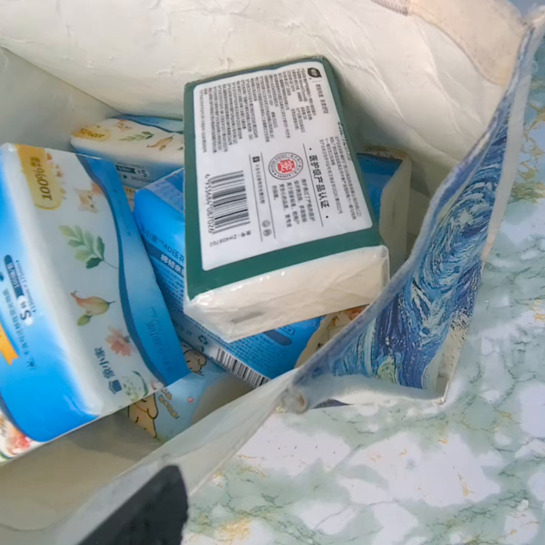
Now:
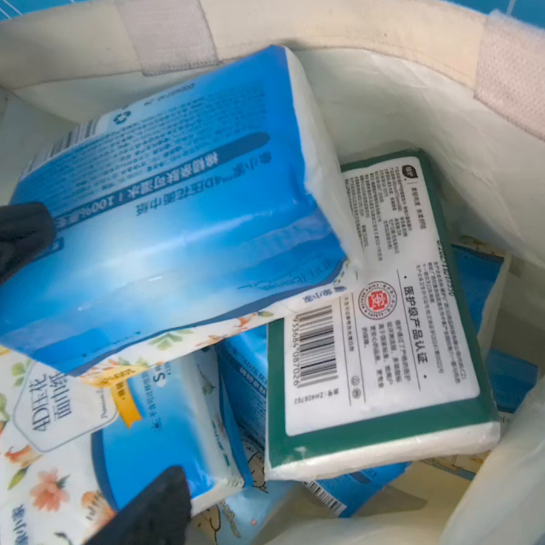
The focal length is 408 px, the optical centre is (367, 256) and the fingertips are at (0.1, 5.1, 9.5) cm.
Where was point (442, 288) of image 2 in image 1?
[341, 155]
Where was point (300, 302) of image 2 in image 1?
[214, 168]
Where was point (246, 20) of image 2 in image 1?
out of view
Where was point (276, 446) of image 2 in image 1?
[194, 280]
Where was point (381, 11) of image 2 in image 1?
out of view
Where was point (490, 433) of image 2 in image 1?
[381, 253]
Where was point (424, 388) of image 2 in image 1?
[326, 225]
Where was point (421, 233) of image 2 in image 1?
[324, 116]
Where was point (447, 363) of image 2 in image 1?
[346, 206]
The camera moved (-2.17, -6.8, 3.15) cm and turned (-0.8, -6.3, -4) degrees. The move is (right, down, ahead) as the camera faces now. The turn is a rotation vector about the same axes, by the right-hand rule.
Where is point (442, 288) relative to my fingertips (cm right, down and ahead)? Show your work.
In image 1: (341, 155)
Lens distortion: small
Without the rotation = (341, 155) rotated by (0.8, 6.3, 4) degrees = (393, 149)
Shift in y = 149 - 288 = -139 px
Pixels from centre = 149 - 256 = -107 px
Depth = (focal length * move down - pixels from centre * move ahead) / shift = (408 * (-6.8) - (-107) * 3.15) / (-139) = (-2774.4 - (-337.05)) / (-139) = -2437.35 / (-139) = 17.5 cm
Right of the camera = (x - centre x) * depth / focal length = (442 - 367) * 17.5 / 408 = 3.2 cm
Down from the camera = (y - centre y) * depth / focal length = (288 - 256) * 17.5 / 408 = 1.4 cm
Offset = (right, down, depth) - fingertips = (3.2, 1.4, 17.5) - (0.1, 5.1, 9.5) = (3.1, -3.7, 8.0) cm
Between the fingers? no
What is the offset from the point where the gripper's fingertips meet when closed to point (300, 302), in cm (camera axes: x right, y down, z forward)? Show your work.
In image 1: (214, 168)
Lens distortion: small
Without the rotation = (214, 168) rotated by (0.8, 6.3, 4) degrees = (269, 156)
Shift in y = 156 - 302 = -146 px
Pixels from centre = 156 - 256 = -100 px
Depth = (focal length * move down - pixels from centre * move ahead) / shift = (408 * (-6.8) - (-100) * 3.15) / (-146) = (-2774.4 - (-315)) / (-146) = -2459.4 / (-146) = 16.8 cm
Right of the camera = (x - centre x) * depth / focal length = (300 - 367) * 16.8 / 408 = -2.8 cm
Down from the camera = (y - centre y) * depth / focal length = (302 - 256) * 16.8 / 408 = 1.9 cm
Offset = (right, down, depth) - fingertips = (-2.8, 1.9, 16.8) - (0.1, 5.1, 9.5) = (-2.9, -3.2, 7.3) cm
Between the fingers? no
